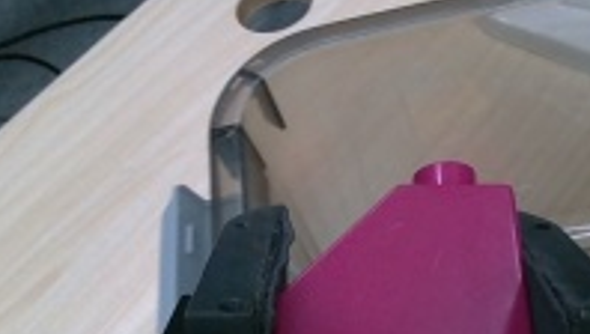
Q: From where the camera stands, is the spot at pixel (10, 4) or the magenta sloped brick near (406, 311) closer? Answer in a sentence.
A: Comparing the spot at pixel (10, 4) with the magenta sloped brick near (406, 311), the nearer to the camera is the magenta sloped brick near (406, 311).
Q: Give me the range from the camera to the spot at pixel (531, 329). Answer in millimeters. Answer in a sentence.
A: The spot at pixel (531, 329) is at a depth of 83 millimeters.
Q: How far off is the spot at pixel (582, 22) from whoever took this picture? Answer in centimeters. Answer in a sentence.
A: The distance from the camera to the spot at pixel (582, 22) is 20.8 centimeters.
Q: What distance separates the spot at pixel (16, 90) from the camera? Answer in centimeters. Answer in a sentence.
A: Measured from the camera, the spot at pixel (16, 90) is 140.0 centimeters away.
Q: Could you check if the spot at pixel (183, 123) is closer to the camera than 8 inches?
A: Nope
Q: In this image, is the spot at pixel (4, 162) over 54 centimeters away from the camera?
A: Nope
